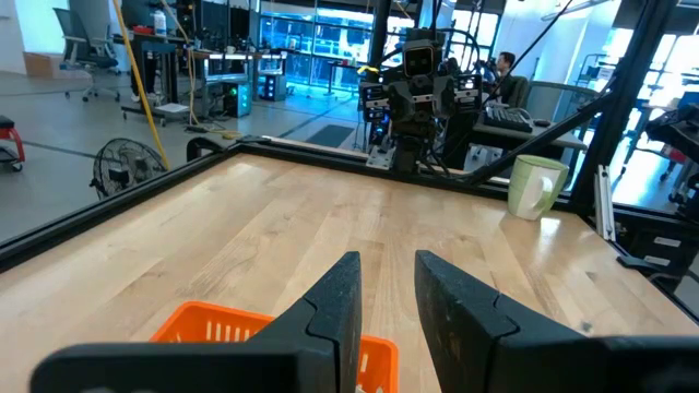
viewer distance to pixel (370, 285): 0.392 m.
lens-to-pixel (115, 260) distance: 0.371 m.
pixel (127, 185) camera range: 1.621 m.
more remote of pixel (639, 319) and pixel (554, 43): Pixel (554, 43).
pixel (370, 285) → pixel (639, 319) length: 0.315 m.
front-most of pixel (330, 112), pixel (175, 274): Pixel (175, 274).
